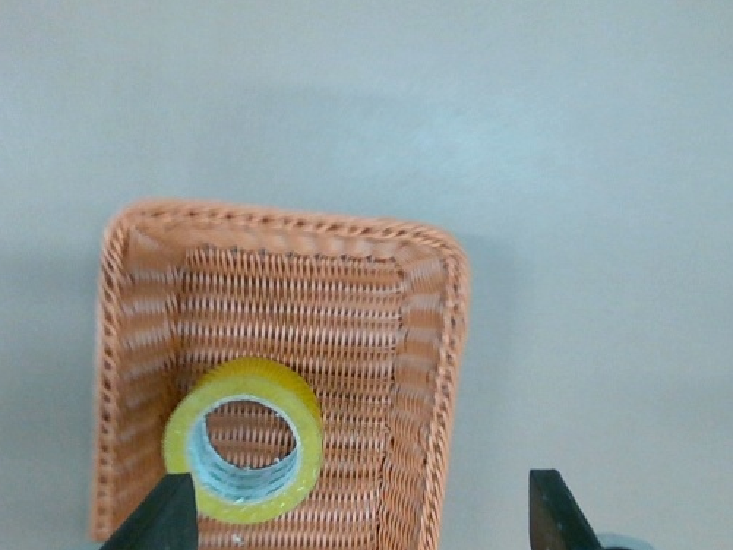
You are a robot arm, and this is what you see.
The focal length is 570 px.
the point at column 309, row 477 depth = 41 cm
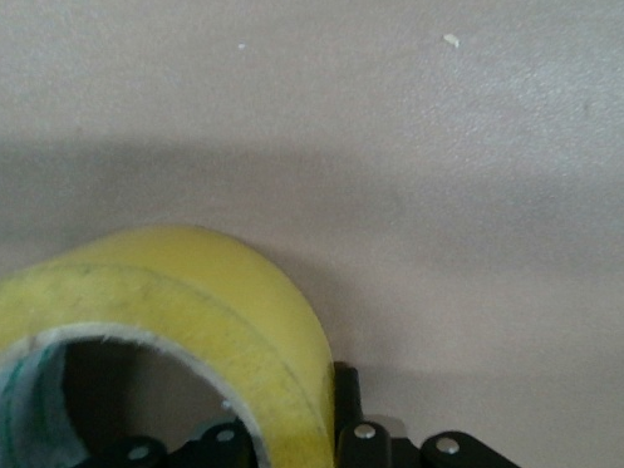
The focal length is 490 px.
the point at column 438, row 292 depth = 15 cm
